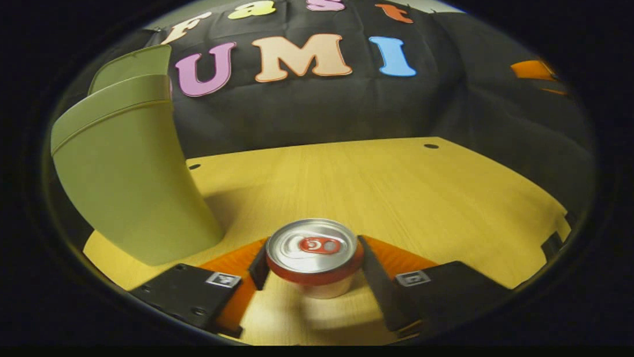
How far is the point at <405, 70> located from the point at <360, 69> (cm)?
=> ~20.2 cm
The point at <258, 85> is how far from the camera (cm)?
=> 57.9 cm, roughly.
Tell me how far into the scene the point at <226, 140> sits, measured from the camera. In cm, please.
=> Close to 69.7 cm.
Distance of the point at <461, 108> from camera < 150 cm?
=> Yes.
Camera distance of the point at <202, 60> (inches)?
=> That's 18.6 in.
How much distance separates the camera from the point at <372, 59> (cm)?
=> Around 53.8 cm.
